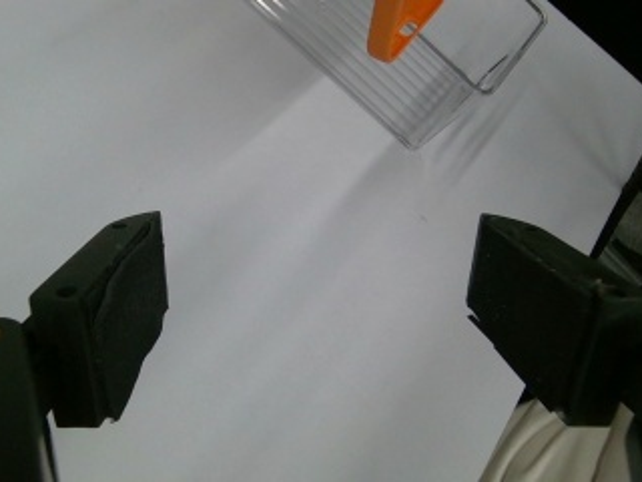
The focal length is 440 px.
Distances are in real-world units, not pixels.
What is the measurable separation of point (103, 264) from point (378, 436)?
0.718 ft

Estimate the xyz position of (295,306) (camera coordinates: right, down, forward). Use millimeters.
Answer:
(-15, 38, 256)

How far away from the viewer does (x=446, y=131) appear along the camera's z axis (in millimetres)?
335

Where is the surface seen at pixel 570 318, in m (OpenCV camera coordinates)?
(0.042, 0.013, 0.077)

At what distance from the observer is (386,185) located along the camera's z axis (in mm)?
303

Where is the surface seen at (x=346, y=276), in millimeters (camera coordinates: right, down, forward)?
(15, 22, 273)

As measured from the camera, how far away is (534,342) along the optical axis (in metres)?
0.085

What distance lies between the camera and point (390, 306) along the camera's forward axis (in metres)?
0.278

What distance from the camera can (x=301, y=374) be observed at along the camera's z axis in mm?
246

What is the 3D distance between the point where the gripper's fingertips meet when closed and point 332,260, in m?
0.161

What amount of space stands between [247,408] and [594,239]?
298mm

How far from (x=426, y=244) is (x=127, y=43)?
0.765ft

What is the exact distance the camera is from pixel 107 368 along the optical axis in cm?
7.3

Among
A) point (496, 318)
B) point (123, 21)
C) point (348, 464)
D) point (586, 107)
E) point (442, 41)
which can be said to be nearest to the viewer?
point (496, 318)

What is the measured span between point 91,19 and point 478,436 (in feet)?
1.159

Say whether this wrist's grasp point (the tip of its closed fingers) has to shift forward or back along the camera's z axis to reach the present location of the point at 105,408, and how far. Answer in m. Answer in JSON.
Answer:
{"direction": "back", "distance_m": 0.039}

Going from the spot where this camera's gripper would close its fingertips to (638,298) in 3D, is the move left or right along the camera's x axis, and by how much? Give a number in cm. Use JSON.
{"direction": "right", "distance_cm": 4.8}

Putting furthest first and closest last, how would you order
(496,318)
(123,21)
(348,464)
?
(123,21)
(348,464)
(496,318)

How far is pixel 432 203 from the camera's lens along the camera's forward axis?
0.312 m

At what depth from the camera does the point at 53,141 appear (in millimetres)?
233

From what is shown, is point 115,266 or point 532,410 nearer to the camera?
point 115,266

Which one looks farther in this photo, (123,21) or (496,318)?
(123,21)

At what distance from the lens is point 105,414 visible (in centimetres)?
7.3

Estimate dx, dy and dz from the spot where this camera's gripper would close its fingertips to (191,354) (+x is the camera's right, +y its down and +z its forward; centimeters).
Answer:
(-7.1, 5.9, 11.6)

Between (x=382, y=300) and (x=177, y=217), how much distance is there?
0.134 metres

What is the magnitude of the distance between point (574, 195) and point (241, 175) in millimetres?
270
